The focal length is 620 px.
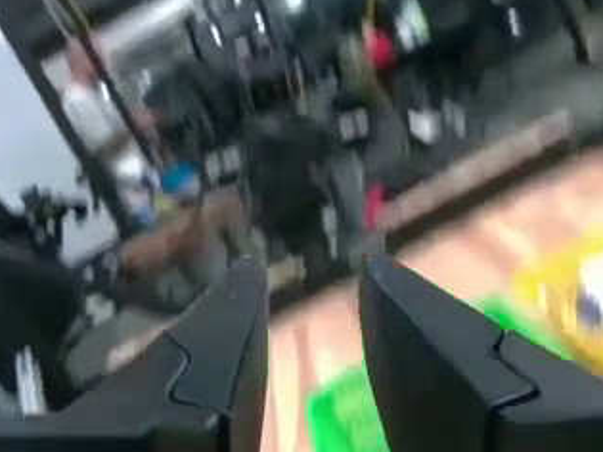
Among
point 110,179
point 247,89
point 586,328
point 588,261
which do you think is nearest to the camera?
point 586,328

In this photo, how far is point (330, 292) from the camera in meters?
0.77

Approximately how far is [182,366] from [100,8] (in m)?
4.31

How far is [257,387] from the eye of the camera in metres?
0.08

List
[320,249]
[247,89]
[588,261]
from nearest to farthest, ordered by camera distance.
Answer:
[588,261] → [247,89] → [320,249]

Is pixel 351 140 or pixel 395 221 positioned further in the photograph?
pixel 395 221

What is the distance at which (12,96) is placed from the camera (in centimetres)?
299.7

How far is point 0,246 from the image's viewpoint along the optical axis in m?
0.76

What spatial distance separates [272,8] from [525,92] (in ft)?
5.89

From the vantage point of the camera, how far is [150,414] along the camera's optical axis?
5.8cm

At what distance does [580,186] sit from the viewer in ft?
2.27

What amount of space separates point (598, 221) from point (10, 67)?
3017mm

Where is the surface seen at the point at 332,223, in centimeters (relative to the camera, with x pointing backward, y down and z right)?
(-75.8, -0.4, 3.6)

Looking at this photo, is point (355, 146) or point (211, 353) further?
point (355, 146)

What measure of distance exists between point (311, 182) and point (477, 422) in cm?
60.6

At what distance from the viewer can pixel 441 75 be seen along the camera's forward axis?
4290mm

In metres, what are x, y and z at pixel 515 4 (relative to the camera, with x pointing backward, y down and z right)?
(-4.206, -1.500, 1.449)

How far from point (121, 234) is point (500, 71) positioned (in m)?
3.03

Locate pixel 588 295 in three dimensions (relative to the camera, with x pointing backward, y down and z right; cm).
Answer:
(-40.5, 4.3, 18.0)

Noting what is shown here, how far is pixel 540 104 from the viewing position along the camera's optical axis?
4052mm

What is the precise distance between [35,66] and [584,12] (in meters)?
3.55

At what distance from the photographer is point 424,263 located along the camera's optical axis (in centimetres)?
71.3
